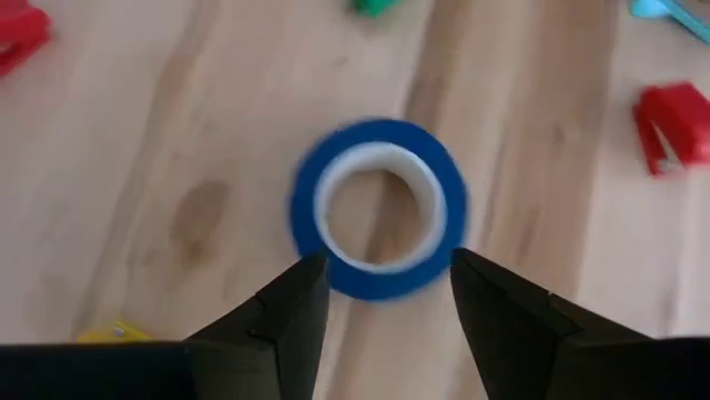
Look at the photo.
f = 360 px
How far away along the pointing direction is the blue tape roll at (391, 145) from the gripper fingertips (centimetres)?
3.8 centimetres.
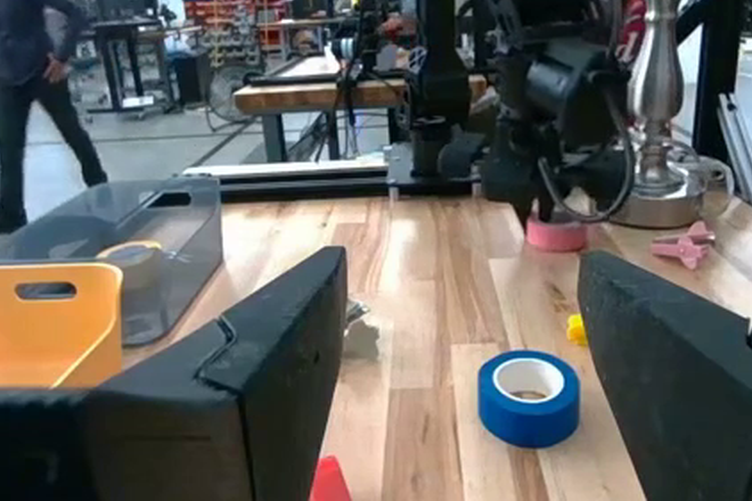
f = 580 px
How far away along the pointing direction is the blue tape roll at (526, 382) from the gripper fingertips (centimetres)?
22.3 centimetres.
